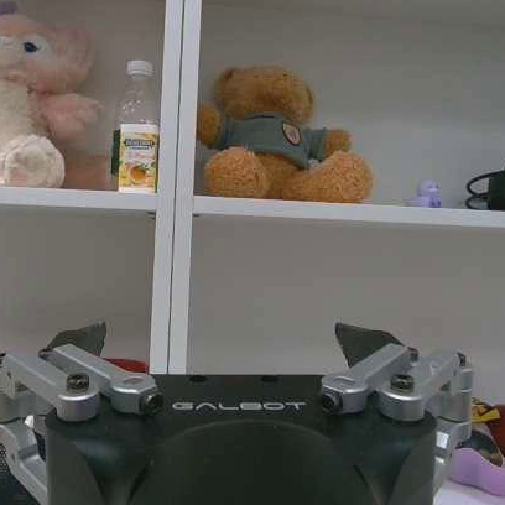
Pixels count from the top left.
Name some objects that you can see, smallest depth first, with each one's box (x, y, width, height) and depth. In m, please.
1. clear plastic bottle: [114, 61, 46, 132], 0.609 m
2. small purple duck: [407, 179, 35, 29], 0.619 m
3. brown teddy bear: [197, 66, 176, 137], 0.632 m

